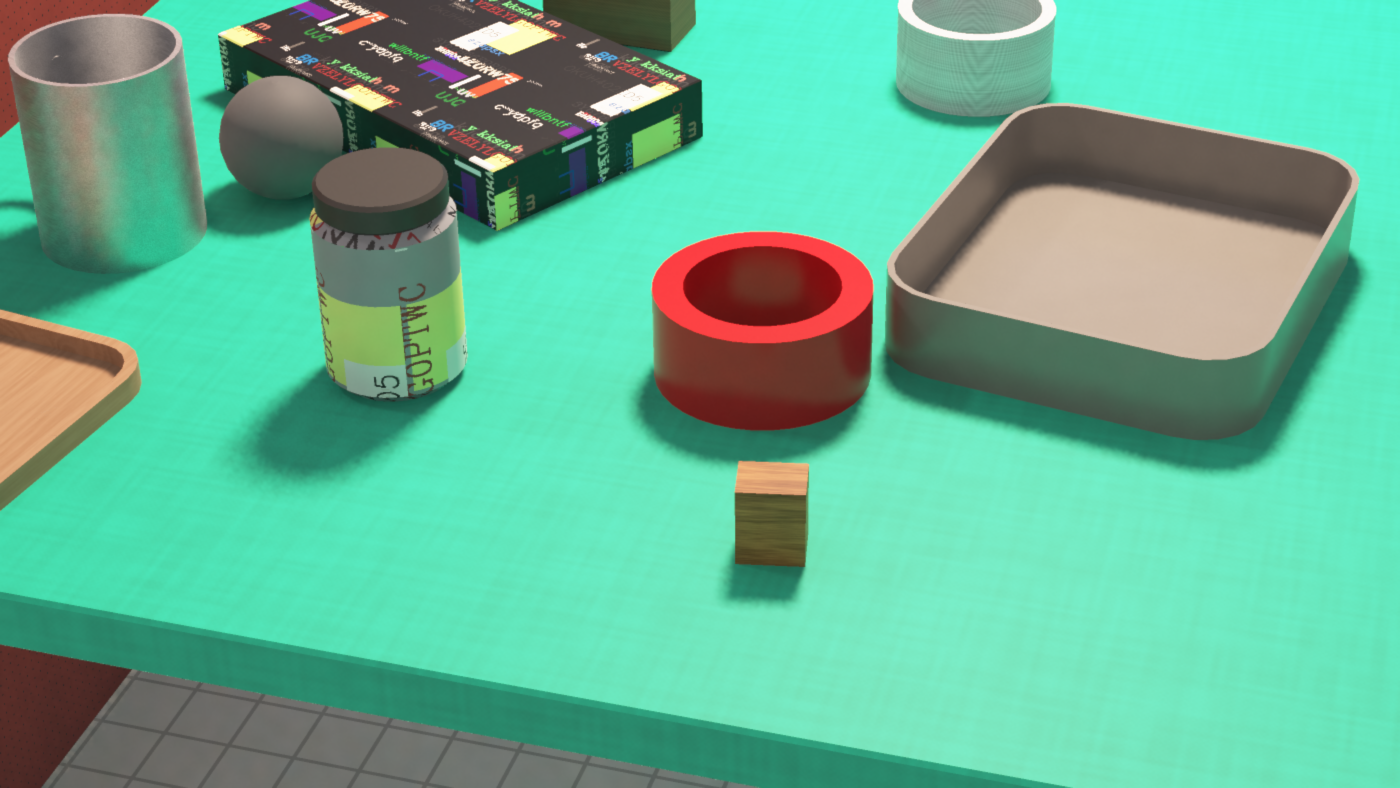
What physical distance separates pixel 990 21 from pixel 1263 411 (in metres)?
0.41

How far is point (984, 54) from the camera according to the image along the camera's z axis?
142.8cm

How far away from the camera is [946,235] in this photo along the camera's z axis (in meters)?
1.29

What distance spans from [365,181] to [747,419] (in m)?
0.21

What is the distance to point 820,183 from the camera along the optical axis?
1384 mm

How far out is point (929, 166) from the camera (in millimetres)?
1398

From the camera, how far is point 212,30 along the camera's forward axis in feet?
5.14

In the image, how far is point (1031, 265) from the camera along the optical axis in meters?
1.30

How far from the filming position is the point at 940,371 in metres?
1.21

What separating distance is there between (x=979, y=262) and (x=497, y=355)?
0.26 meters

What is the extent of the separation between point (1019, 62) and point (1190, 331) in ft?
0.85

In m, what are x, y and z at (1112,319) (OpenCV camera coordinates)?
(0.205, -0.037, 1.252)

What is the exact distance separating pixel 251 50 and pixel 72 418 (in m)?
0.35

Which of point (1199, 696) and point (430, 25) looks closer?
point (1199, 696)

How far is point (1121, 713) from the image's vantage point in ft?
3.29

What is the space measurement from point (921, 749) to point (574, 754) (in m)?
1.14

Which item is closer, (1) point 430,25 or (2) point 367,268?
(2) point 367,268

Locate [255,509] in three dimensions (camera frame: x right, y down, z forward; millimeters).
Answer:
(-200, 52, 1130)

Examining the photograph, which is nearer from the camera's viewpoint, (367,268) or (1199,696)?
(1199,696)

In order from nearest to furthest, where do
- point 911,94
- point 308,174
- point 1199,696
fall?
point 1199,696 < point 308,174 < point 911,94

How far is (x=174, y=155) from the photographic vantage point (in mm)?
1299

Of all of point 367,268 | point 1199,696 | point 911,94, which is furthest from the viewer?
point 911,94

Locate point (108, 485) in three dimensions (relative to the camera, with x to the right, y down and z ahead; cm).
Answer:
(-27.0, 4.2, 114.8)
